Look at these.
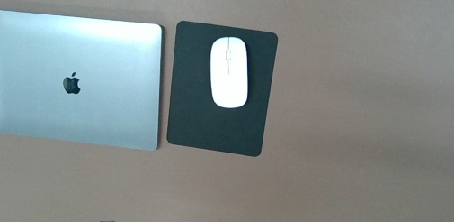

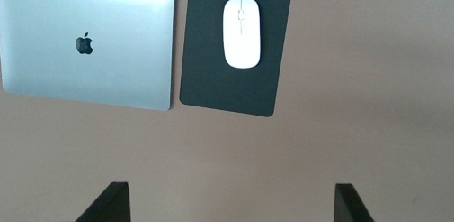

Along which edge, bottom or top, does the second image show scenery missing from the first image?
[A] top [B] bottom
B

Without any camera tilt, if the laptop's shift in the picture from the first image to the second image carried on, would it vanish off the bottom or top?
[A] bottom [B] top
B

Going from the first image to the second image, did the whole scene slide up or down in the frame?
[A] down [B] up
B

